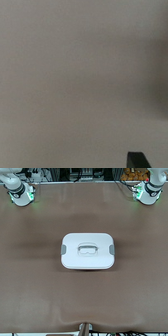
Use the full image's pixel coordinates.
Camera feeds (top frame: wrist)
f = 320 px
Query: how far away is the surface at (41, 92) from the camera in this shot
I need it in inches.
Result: 25.2 in.
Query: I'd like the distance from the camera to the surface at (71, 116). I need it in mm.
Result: 663 mm.
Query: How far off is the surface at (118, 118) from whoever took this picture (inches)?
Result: 26.7 in.
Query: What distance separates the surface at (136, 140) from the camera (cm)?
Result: 69.6 cm.
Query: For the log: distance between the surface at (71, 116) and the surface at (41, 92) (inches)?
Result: 3.2 in.
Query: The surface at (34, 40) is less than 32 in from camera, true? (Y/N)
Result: Y.
